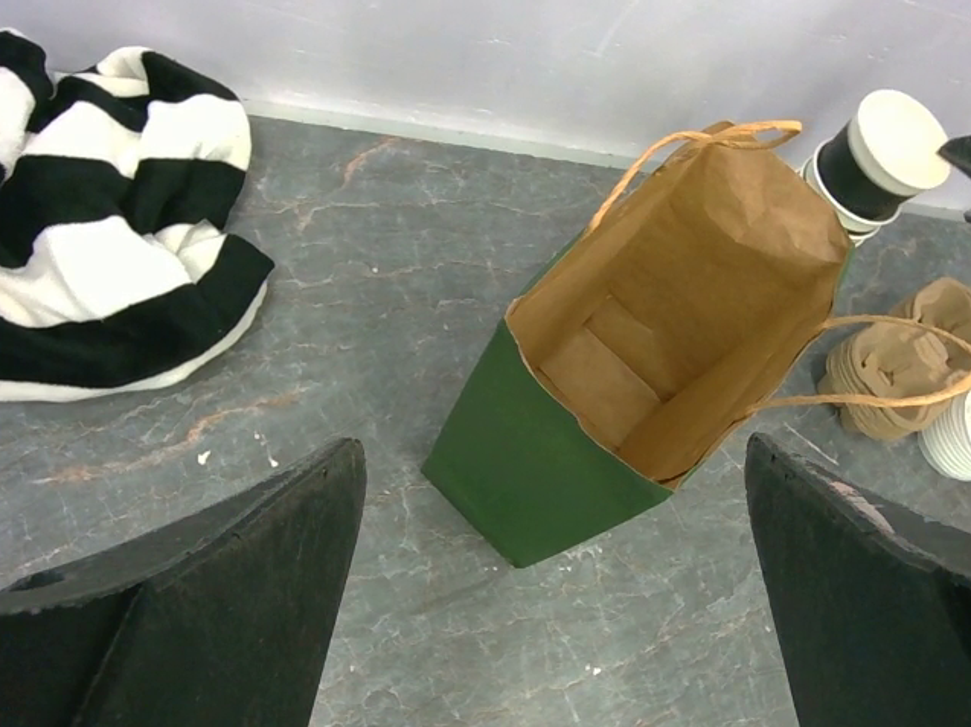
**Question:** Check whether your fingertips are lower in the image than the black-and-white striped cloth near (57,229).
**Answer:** yes

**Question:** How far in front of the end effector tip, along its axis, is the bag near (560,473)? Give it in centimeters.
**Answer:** 9.2 centimeters

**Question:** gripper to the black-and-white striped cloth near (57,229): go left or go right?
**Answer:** left

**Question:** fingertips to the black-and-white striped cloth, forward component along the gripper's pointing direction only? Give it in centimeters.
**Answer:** 24.6 centimeters

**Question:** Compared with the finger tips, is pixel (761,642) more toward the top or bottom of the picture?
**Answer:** bottom

